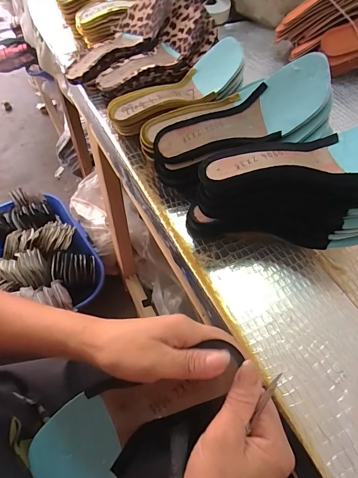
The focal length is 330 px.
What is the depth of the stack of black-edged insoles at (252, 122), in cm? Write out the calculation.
Opposite edges: (156, 173), (331, 82)
Physical size ≈ 25.5 cm
Size in the image = √((331 - 156)² + (173 - 82)²) = 197 px
Depth = focal length · physical size / size in the image = 330 · 25.5 / 197 = 42.7 cm
